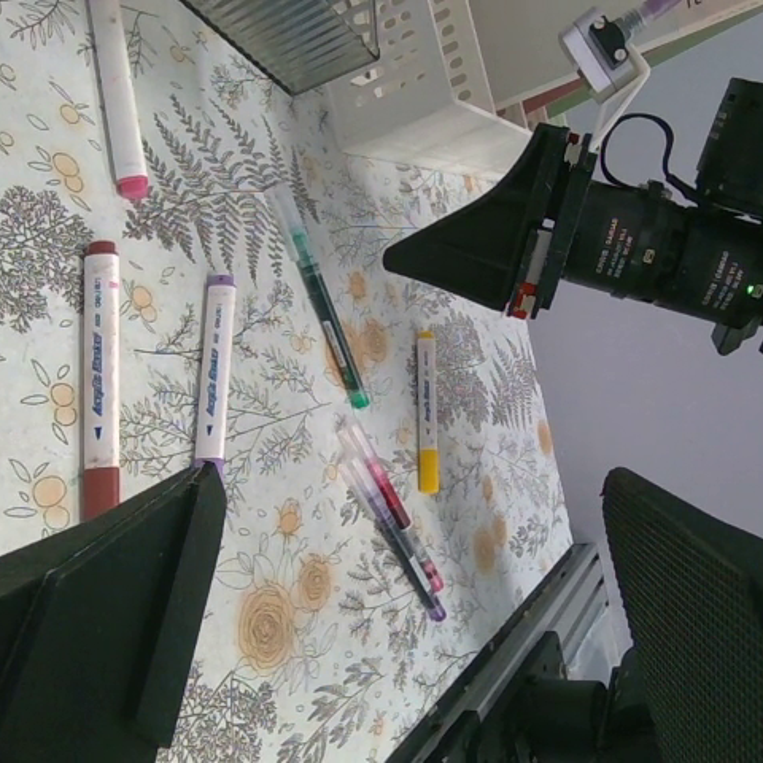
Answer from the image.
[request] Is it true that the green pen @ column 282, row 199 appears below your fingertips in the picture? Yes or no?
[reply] no
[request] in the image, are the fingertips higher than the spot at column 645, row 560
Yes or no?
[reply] yes
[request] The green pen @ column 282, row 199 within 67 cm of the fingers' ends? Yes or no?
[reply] yes
